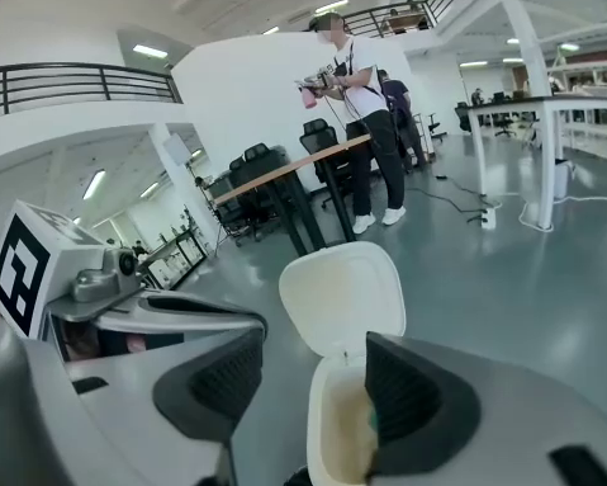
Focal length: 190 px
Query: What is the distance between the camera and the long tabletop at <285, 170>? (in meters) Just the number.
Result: 0.69
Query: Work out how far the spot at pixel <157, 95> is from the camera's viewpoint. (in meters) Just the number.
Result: 2.67
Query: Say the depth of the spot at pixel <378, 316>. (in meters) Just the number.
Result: 0.30
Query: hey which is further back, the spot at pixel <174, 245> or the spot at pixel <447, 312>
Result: spot at pixel <174, 245>
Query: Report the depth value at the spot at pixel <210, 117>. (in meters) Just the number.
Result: 2.97
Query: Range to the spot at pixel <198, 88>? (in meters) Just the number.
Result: 2.74
